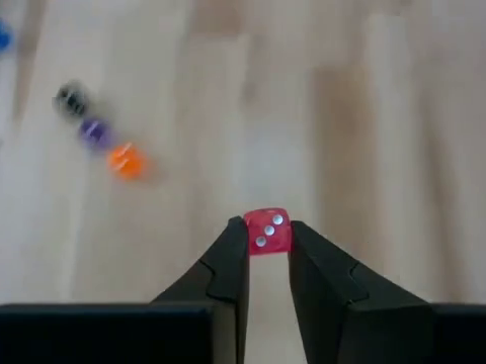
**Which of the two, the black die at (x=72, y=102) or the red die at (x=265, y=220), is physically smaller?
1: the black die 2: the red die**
2

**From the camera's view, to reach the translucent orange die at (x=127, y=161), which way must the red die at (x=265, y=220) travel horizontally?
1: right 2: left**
2

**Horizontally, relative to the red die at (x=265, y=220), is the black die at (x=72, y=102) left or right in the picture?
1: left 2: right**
1

